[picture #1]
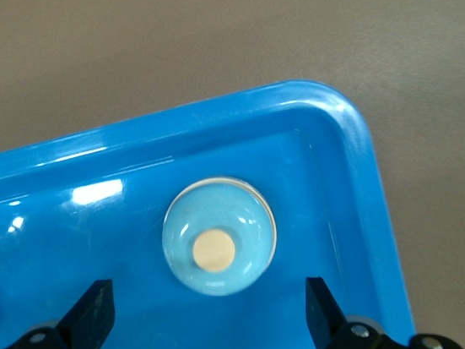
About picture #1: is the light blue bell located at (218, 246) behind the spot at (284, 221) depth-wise no
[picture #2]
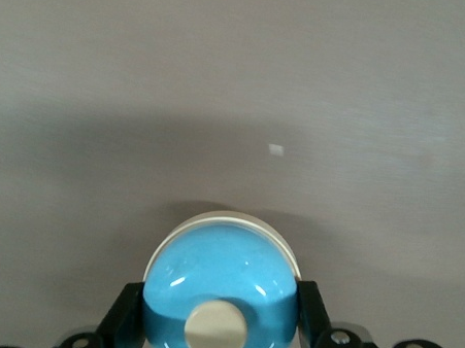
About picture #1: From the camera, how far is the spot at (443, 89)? The camera is 7.4 inches from the spot at (443, 89).
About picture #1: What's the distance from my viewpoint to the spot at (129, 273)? I'd estimate 7.8 inches.
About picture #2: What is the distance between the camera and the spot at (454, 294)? Estimated at 7.6 inches.
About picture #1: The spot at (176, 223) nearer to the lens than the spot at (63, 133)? yes
